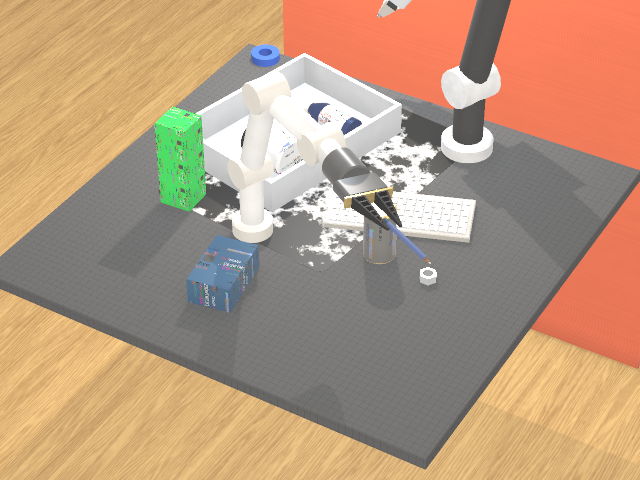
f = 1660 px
The camera is separated from the keyboard at <414, 216> by 11.2 ft.
Seen from the camera, the box at <180, 158> lies at a depth of 11.1 ft.
From the lens, point <370, 396> is about 10.0 ft away.
Of point <141, 365> and point <186, 84>, the one nearer the lens is point <141, 365>.
Point <486, 166> sits 11.8 ft from the camera.
The distance between the camera and point <530, 226> comes out to 11.2 ft.
The camera sees point <450, 213> at a depth of 11.3 ft.
